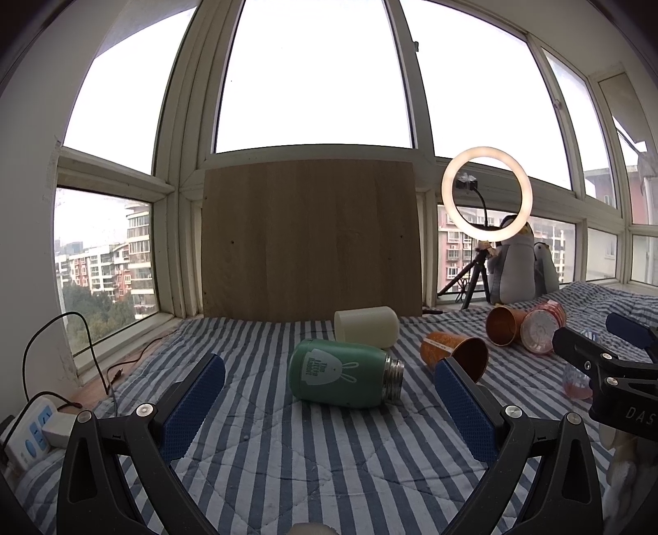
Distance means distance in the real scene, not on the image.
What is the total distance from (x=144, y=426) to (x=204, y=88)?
2.861ft

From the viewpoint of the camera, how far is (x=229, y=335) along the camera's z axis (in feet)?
1.58

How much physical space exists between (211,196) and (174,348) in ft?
1.26

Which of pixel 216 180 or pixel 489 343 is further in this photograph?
pixel 216 180

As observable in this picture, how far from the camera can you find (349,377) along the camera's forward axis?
0.807 feet

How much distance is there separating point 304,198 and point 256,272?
0.21m

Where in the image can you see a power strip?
[29, 436]

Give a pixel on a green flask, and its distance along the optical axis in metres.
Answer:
(341,377), 0.248 metres

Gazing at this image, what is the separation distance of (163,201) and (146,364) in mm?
451

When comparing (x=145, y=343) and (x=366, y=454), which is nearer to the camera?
(x=366, y=454)

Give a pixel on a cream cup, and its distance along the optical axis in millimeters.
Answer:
[365, 326], 387 millimeters

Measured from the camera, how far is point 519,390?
238mm

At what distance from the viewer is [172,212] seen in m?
0.58

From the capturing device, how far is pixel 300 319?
58.8 centimetres

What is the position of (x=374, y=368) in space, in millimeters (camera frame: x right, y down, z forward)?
(46, 91, 248)

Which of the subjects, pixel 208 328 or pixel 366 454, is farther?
pixel 208 328

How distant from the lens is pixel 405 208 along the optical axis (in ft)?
1.96

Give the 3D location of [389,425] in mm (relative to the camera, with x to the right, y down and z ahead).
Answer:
(61, 150, 228)

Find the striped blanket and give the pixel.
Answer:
(263, 452)

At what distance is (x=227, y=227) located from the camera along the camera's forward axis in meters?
0.57

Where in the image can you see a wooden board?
[309, 238]

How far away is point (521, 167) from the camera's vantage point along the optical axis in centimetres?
44.5
